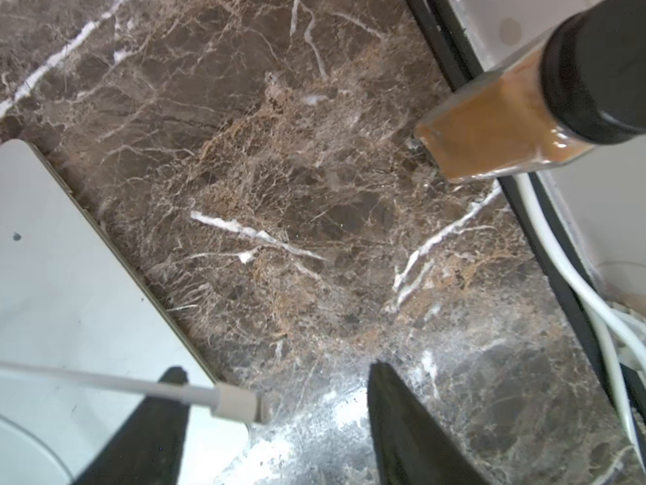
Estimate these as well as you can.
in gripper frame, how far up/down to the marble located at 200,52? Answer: Up 0.072m.
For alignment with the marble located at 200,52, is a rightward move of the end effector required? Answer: Nope.
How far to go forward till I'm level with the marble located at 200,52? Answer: Approx. 0.156m.
